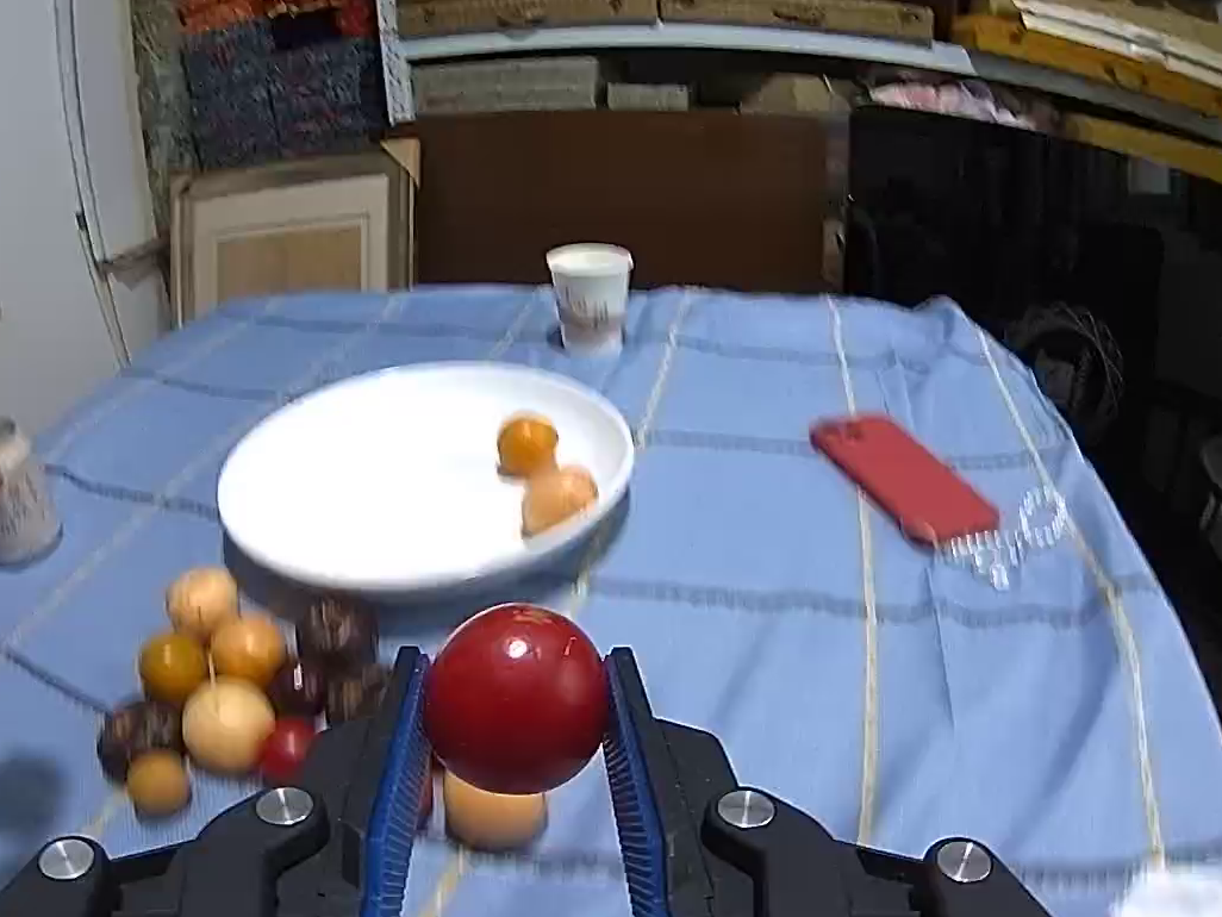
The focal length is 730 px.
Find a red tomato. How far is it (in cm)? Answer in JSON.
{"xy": [516, 685], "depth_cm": 10.4}
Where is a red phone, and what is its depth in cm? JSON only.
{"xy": [873, 449], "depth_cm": 46.6}
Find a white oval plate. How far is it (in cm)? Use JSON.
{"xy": [371, 486], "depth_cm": 47.8}
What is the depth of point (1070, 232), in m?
1.024
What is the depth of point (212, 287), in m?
1.593
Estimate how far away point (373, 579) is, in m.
0.346
